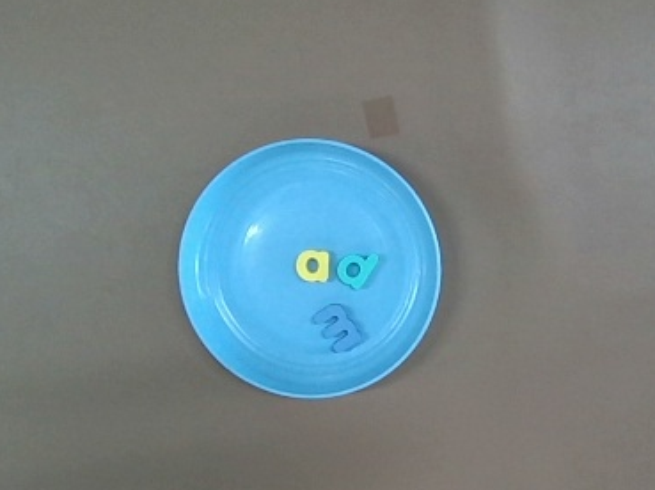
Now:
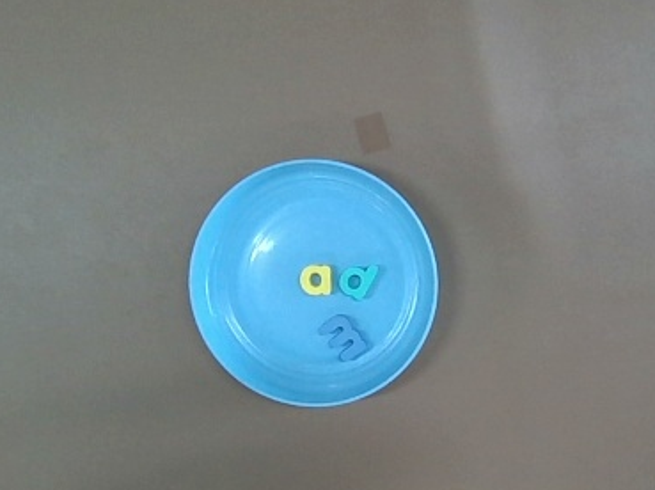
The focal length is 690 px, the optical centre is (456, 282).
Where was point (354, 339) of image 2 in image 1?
[348, 330]
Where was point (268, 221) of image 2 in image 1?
[266, 201]
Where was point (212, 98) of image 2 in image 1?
[214, 69]
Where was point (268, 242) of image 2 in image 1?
[265, 223]
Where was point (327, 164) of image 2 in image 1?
[333, 145]
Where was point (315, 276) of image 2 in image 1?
[312, 261]
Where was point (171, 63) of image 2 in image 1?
[173, 28]
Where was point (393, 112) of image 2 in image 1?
[404, 97]
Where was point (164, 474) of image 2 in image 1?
[138, 462]
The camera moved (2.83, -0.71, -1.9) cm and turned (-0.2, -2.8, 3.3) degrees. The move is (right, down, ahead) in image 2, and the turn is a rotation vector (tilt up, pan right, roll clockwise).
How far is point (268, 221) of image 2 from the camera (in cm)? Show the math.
Same point in image 1: (266, 201)
Lens distortion: small
With the camera's turn undone = (266, 201) rotated by (0.2, 2.8, -3.3) degrees = (297, 210)
Disparity in x = 297 - 268 = 29 px
Pixels from centre = 297 - 456 = -159 px
Depth = (focal length · move right - pixels from centre · move ahead) / disparity = (690 · 2.83 - (-159) · (-1.9)) / 29 = (1952.7 - 302.1) / 29 = 1650.6 / 29 = 56.9 cm
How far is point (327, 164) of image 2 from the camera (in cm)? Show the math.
Same point in image 1: (333, 145)
Lens distortion: small
With the camera's turn undone = (333, 145) rotated by (0.2, 2.8, -3.3) degrees = (360, 150)
Disparity in x = 360 - 327 = 33 px
Pixels from centre = 360 - 456 = -96 px
Depth = (focal length · move right - pixels from centre · move ahead) / disparity = (690 · 2.83 - (-96) · (-1.9)) / 33 = (1952.7 - 182.4) / 33 = 1770.3 / 33 = 53.6 cm
